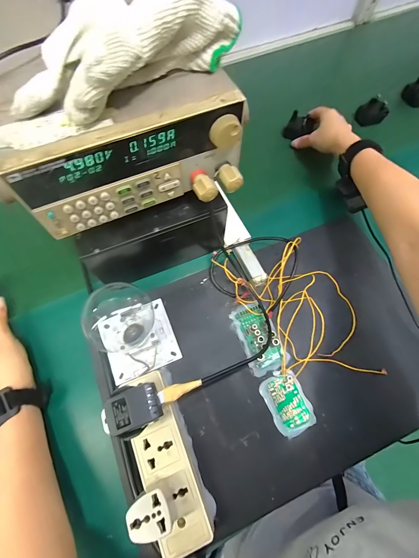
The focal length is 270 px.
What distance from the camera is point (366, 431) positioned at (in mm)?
328

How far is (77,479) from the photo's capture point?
12.08 inches

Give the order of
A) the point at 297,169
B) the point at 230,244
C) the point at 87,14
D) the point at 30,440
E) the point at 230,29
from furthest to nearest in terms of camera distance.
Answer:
the point at 297,169 > the point at 230,244 > the point at 30,440 > the point at 230,29 > the point at 87,14

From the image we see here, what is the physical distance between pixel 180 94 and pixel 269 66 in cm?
46.1

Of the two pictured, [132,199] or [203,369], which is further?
[203,369]

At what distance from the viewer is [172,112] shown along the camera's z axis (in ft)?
0.751

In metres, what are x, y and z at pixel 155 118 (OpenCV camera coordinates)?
(-0.046, -0.136, 0.227)

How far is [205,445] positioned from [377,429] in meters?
0.209

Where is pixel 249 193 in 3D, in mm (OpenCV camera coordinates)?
(84, -177, 558)

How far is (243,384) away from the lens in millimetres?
342

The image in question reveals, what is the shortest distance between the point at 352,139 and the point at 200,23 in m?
0.273

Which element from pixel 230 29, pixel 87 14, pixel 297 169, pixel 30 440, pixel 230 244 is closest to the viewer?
pixel 87 14

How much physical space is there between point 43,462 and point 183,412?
0.494 ft

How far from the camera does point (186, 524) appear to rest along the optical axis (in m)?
0.264

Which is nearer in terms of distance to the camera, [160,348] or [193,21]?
[193,21]

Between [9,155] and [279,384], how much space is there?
1.175 feet

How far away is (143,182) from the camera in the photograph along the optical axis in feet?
0.871

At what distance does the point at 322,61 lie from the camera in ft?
1.736

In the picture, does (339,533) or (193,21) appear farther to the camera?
(339,533)

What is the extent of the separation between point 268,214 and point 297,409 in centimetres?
36.2

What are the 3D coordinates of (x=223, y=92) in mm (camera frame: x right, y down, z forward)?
(12, -166, 240)

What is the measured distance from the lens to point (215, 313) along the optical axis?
38.0 centimetres

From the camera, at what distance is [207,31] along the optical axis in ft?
0.735
